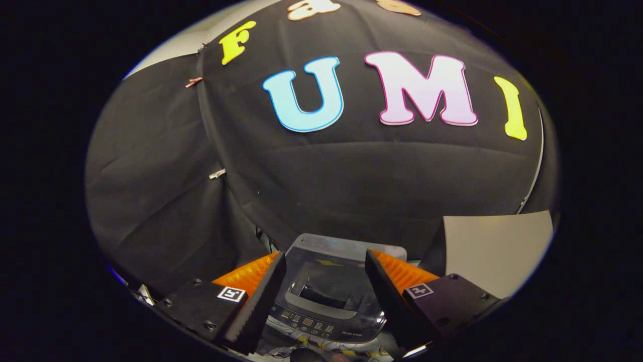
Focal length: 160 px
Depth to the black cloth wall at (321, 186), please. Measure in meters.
0.708 m

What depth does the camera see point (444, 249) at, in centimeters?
17.9 cm

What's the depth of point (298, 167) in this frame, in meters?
0.697 m

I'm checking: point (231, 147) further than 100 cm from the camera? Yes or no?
No

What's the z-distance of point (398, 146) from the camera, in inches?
19.8 in

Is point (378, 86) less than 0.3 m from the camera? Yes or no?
No

